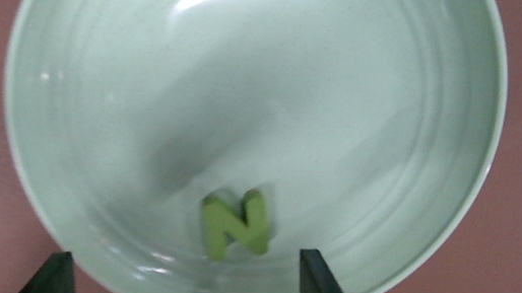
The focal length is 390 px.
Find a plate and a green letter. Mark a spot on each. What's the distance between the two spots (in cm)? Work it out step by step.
Plate: pixel (281, 34), depth ≈ 17.0 cm
Green letter: pixel (222, 222), depth ≈ 18.3 cm
Offset in the image plane ≈ 8.8 cm
Depth offset = 18.3 − 17.0 = 1.3 cm
Total distance = √(offset in the image plane² + depth offset²) = √(8.8² + 1.3²) = 8.9 cm
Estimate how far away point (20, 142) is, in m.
0.158
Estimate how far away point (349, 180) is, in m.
0.185
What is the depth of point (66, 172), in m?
0.171
